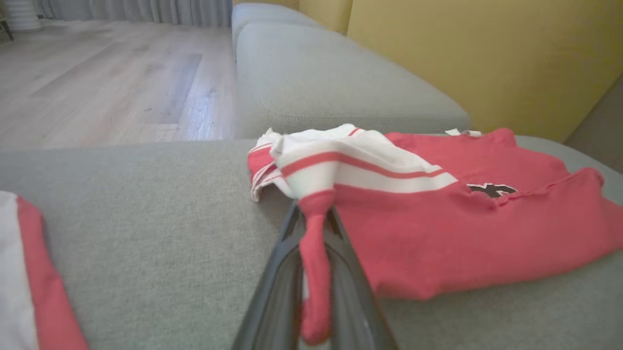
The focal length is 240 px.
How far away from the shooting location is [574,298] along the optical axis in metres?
0.163

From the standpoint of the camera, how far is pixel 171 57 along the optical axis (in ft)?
5.625

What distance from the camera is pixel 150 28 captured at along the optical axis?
2369mm

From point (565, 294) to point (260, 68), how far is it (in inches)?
26.71

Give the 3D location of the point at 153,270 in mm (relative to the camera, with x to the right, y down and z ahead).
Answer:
(-98, 52, 145)

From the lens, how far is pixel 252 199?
0.664 ft

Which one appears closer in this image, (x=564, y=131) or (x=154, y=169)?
(x=154, y=169)

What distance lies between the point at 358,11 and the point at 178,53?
1.408 metres

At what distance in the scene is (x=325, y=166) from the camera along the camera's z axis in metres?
0.091

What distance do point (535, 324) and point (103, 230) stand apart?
11.77 inches

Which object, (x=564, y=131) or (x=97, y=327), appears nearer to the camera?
(x=97, y=327)

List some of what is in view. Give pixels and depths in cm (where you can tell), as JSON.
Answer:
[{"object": "yellow backrest", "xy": [486, 58], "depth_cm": 59.2}, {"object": "garment", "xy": [462, 233]}]

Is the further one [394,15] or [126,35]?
[126,35]

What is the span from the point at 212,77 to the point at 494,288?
171.9 centimetres

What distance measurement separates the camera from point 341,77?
57.2 cm

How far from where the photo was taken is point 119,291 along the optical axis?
0.435 ft

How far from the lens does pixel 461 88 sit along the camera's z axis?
0.666 meters

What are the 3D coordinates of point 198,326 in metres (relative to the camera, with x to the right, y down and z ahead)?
(-0.060, 0.075, 0.124)
